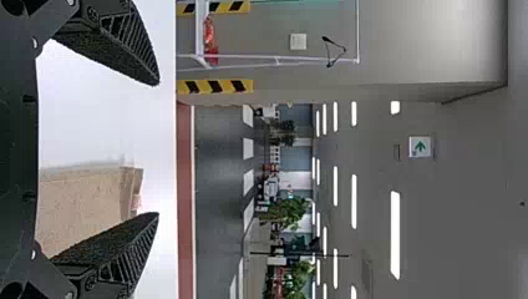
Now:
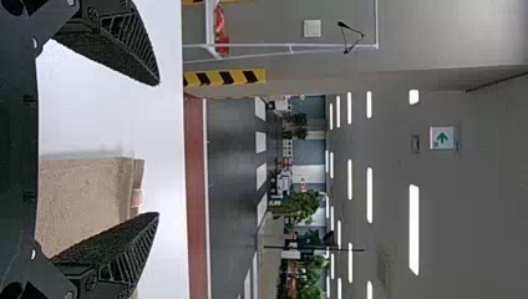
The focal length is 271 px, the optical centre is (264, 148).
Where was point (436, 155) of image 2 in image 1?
[415, 163]
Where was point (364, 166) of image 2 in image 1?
[349, 173]
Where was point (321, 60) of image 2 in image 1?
[307, 72]
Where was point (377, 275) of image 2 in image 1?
[362, 281]
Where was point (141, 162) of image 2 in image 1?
[140, 171]
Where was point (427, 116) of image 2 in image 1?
[407, 126]
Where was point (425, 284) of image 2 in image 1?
[406, 288]
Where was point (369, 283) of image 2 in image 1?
[353, 288]
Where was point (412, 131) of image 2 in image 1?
[393, 140]
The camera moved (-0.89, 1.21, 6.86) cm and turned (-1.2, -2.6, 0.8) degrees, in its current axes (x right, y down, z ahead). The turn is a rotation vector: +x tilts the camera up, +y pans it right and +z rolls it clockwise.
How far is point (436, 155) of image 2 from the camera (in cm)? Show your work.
Same point in image 1: (415, 163)
Lens distortion: small
With the camera's turn undone = (415, 163) rotated by (1.2, 2.6, -0.8) degrees = (432, 155)
Parallax in x = 432 − 436 = -4 px, too small to triangulate
Depth by eye ≈ 321.5 cm
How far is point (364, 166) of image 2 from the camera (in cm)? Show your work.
Same point in image 1: (349, 173)
Lens distortion: small
With the camera's turn undone = (349, 173) rotated by (1.2, 2.6, -0.8) degrees = (363, 166)
Parallax in x = 363 − 364 = -1 px, too small to triangulate
Depth by eye ≈ 670.6 cm
